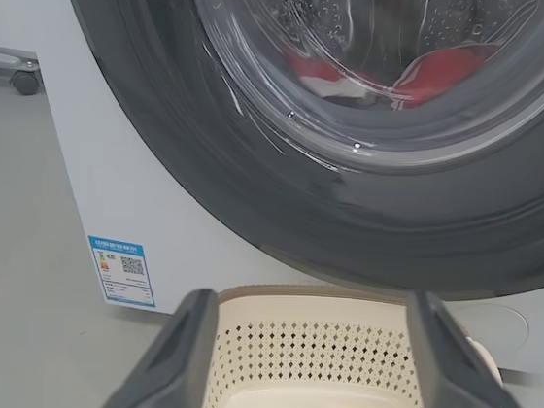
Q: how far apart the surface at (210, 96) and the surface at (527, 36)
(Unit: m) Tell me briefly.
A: About 0.260 m, straight-line.
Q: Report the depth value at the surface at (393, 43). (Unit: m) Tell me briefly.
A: Around 0.438 m.
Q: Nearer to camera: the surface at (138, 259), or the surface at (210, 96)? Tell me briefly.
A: I'd say the surface at (210, 96).
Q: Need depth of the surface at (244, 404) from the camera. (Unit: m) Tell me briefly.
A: Close to 0.518 m.
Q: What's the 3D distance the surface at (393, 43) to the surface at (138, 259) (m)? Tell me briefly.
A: Looks like 0.362 m.
